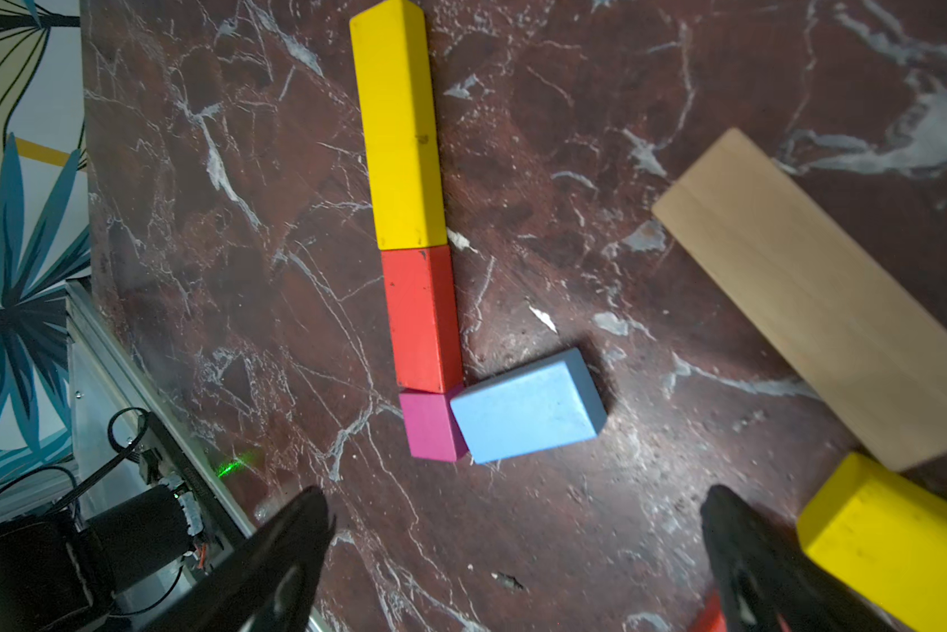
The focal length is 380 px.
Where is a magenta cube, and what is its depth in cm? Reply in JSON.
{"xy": [437, 442], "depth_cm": 17.5}
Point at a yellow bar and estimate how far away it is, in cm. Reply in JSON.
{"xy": [388, 31], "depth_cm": 15.0}
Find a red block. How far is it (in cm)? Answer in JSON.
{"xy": [417, 273], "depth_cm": 16.3}
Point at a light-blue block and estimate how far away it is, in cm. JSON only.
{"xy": [534, 409], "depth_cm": 14.7}
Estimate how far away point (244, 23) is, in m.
0.215
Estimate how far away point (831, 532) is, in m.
0.106
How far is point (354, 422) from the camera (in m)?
0.227
